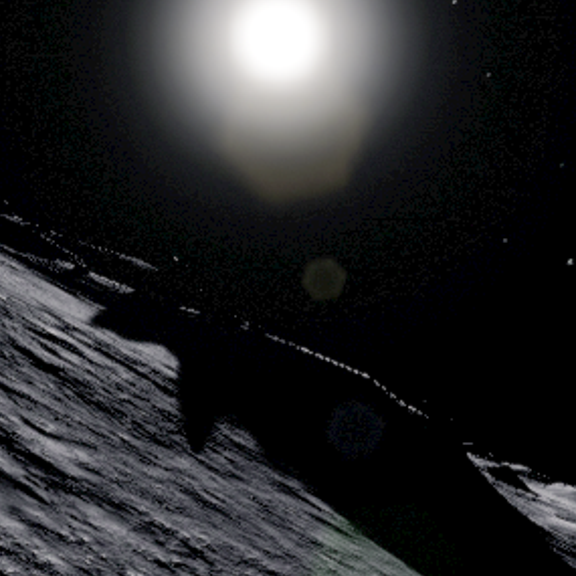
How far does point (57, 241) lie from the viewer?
51583 millimetres

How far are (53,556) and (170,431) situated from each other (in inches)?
328

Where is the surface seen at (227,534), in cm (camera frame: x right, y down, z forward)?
(-97, 417, 1052)

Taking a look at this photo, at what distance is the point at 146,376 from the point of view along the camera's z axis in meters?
20.6

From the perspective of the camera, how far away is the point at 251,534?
36.5 feet

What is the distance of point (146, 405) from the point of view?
1676cm

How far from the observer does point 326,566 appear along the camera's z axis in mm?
11479

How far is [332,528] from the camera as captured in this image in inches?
566

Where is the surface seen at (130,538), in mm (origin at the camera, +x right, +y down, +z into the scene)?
(-2062, 3397, 8525)

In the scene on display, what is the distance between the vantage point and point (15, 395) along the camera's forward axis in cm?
1205

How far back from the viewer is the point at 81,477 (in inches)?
385

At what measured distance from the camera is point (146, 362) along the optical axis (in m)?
23.3

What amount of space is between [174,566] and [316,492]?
370 inches

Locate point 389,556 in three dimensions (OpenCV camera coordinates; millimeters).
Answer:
(2415, 6391, 14500)
